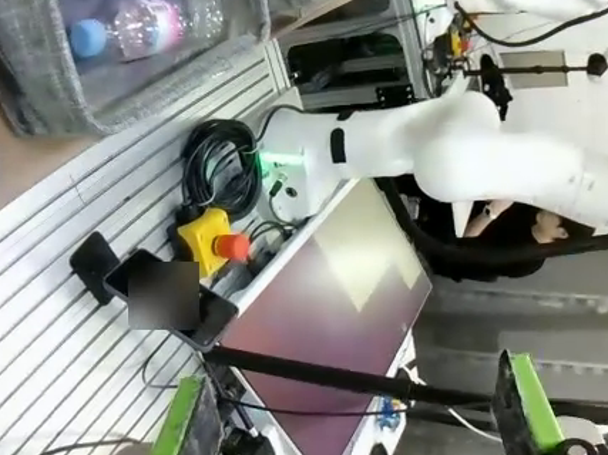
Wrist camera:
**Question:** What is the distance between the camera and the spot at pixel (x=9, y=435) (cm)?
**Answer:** That's 49 centimetres.

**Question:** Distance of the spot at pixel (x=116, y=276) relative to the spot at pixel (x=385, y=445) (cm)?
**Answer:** The distance is about 98 centimetres.

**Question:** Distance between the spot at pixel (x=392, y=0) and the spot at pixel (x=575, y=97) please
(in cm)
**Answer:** Around 197 centimetres.

